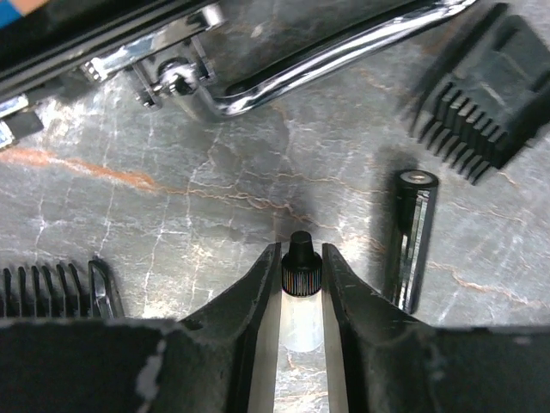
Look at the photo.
- the comb attachment at x=491, y=90 distance from viewpoint: 13 centimeters.
- sensor-to-point x=298, y=160 distance: 14 centimeters.
- point x=4, y=55 depth from viewpoint: 8 centimeters.
- point x=244, y=58 vs point x=515, y=292 farther: Point x=515, y=292.
- point x=491, y=125 behind point x=151, y=45 (depth): 5 centimeters.
- camera-to-point x=483, y=112 distance: 13 centimeters.
